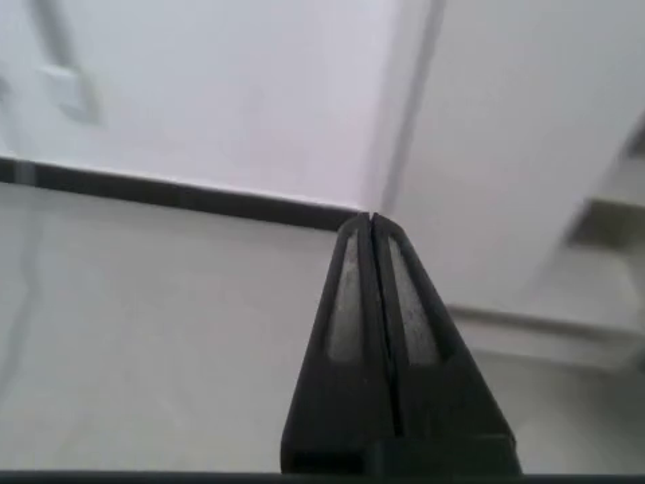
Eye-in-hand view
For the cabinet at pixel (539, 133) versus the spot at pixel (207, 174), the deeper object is the spot at pixel (207, 174).
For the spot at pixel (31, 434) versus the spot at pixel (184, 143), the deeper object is the spot at pixel (184, 143).
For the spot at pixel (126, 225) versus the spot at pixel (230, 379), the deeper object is the spot at pixel (126, 225).
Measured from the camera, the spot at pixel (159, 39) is sixty-nine centimetres away.
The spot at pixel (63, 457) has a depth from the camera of sixty-three centimetres.
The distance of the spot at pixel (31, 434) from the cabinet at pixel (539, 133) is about eighty centimetres.
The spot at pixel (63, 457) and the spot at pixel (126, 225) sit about forty-three centimetres from each other.
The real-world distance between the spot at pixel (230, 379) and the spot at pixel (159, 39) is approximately fifty-five centimetres.
